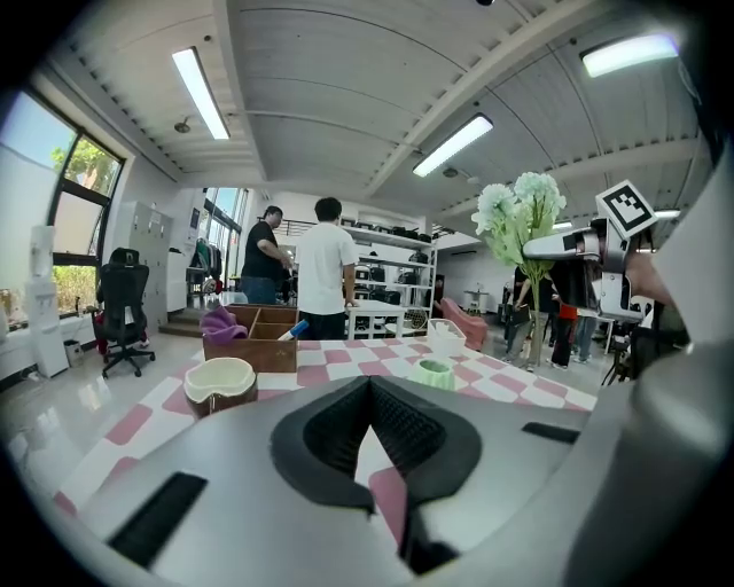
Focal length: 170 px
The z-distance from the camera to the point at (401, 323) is one hundred sixty-nine centimetres.
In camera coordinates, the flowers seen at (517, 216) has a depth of twenty centimetres.
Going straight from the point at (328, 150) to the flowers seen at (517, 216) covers two hundred eighty-four centimetres.
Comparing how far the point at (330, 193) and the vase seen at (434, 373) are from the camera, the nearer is the vase seen at (434, 373).
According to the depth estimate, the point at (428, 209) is three hundred sixty-five centimetres from the camera.
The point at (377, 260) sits three hundred one centimetres from the camera.
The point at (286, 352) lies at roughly thirty-one centimetres from the camera.
